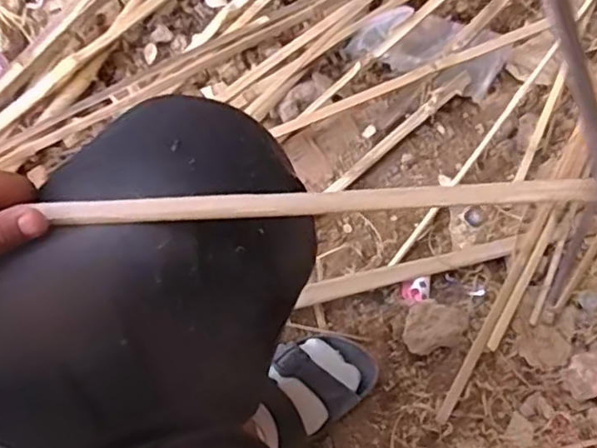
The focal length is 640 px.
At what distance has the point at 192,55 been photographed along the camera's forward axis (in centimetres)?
91.4

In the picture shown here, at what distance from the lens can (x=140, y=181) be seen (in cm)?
42.4

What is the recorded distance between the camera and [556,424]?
2.315ft

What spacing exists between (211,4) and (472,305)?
1.911ft

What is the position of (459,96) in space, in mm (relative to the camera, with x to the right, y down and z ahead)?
(226, -175, 902)

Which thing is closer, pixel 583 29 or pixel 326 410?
pixel 326 410

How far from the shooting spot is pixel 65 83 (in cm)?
90.3

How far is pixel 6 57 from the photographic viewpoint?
0.93 meters

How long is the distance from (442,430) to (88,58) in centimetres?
66.0

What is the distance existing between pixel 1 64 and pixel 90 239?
1.976 feet

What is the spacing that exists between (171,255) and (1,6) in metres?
0.70

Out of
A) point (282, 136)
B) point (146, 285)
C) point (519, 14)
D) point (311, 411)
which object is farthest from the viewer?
point (519, 14)

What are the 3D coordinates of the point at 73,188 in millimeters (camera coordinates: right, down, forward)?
(-147, -21, 448)

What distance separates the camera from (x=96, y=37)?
932mm

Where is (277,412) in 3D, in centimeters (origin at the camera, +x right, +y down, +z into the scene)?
(-2.2, 21.5, 71.8)

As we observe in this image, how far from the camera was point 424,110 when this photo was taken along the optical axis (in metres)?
0.87

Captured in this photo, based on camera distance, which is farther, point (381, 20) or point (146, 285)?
point (381, 20)

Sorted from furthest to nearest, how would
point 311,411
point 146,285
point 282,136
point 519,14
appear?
point 519,14 > point 282,136 > point 311,411 > point 146,285

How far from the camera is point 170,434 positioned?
36.6 centimetres

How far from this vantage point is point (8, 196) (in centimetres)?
43.5

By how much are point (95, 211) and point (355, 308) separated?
1.460 feet

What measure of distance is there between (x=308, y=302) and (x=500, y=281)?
0.795ft

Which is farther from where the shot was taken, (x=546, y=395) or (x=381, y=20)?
(x=381, y=20)
